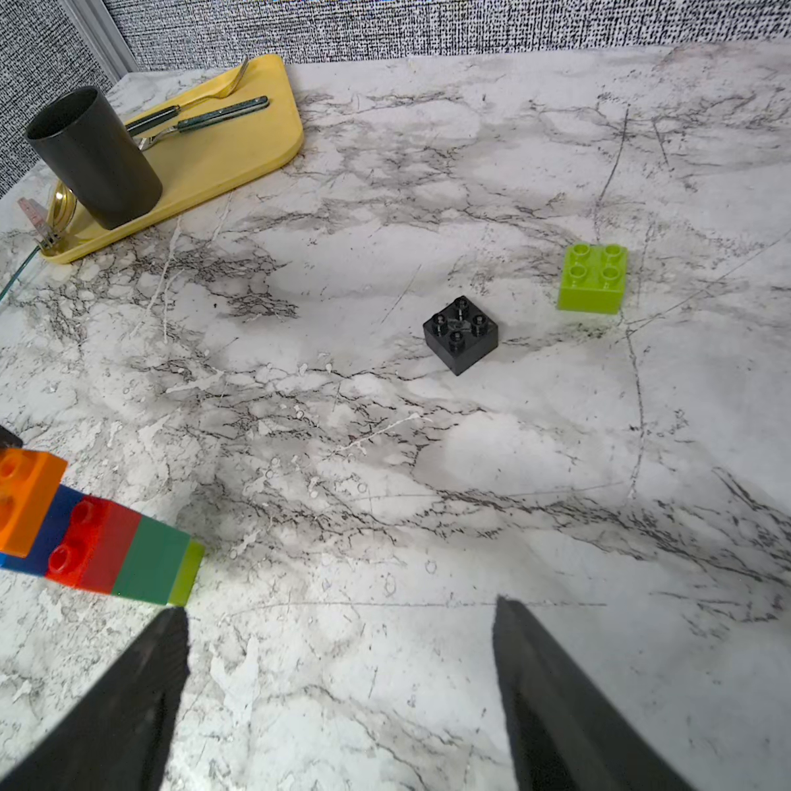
fingertips to the black square lego brick along approach axis = 182 millimeters
the black square lego brick lateral offset = 70 millimeters right
